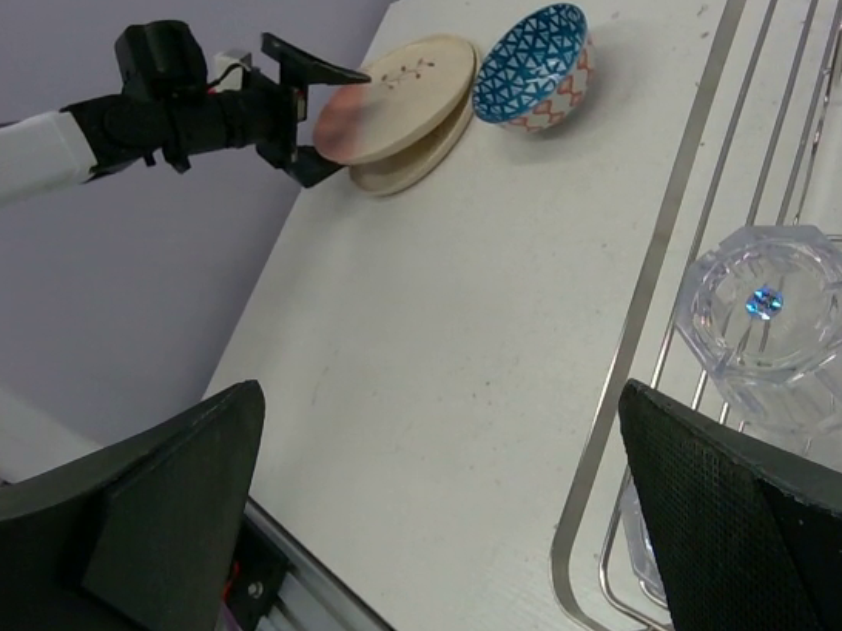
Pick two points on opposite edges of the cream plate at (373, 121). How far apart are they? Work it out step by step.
Physical size ≈ 20.5 cm
Edge pixels: (315, 145), (475, 59)
Size in the image = √((475 − 315)² + (145 − 59)²) = 182 px
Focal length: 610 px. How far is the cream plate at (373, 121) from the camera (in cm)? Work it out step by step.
Distance = focal length × physical size ÷ size in the image = 610 × 20.5 ÷ 182 = 68.7 cm
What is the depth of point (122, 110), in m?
0.52
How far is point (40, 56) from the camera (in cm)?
67.6
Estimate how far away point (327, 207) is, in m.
0.70
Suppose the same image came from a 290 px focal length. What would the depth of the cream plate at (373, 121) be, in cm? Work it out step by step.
Distance = focal length × physical size ÷ size in the image = 290 × 20.5 ÷ 182 = 32.7 cm
